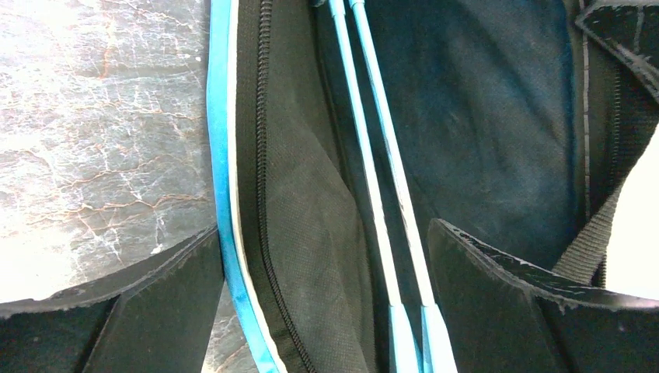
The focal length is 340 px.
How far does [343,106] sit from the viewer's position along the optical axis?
223 mm

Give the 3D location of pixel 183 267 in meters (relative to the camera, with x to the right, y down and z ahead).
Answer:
(-0.045, 0.024, 0.100)

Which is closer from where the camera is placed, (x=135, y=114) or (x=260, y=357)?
(x=260, y=357)

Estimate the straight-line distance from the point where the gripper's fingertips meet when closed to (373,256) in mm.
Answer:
79

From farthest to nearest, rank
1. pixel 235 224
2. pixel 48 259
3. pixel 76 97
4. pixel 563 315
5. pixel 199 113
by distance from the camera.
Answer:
pixel 199 113, pixel 76 97, pixel 48 259, pixel 235 224, pixel 563 315

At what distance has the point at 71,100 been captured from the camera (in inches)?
7.23

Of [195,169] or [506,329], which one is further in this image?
[195,169]

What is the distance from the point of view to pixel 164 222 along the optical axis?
0.198 m

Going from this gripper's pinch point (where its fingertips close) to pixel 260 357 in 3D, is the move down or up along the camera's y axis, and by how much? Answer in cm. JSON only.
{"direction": "down", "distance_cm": 5.3}

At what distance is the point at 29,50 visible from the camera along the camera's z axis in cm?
17.7

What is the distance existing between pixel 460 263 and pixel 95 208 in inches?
7.28

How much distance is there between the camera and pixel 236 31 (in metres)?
0.109

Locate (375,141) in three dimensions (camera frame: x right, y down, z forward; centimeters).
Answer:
(2.6, -3.0, 21.7)

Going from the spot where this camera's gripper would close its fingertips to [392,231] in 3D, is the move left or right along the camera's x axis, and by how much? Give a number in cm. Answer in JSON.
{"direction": "right", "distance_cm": 3.8}

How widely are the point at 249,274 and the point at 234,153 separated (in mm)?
48

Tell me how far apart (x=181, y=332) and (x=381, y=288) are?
14.1 cm

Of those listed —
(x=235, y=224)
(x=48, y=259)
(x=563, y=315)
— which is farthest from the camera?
(x=48, y=259)

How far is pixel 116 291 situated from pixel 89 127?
0.152 metres

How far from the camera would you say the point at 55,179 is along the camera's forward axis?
0.172m

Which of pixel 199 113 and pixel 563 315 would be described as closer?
pixel 563 315

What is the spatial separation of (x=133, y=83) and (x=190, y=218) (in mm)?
90

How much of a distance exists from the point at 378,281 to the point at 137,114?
182 mm

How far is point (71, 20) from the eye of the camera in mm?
192

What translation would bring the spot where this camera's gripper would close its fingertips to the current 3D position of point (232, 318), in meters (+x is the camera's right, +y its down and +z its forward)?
(-0.062, 0.064, 0.060)

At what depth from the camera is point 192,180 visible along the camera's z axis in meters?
0.213

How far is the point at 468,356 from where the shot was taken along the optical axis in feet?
0.348

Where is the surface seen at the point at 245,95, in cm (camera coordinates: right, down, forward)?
(-3.1, -3.2, 11.5)
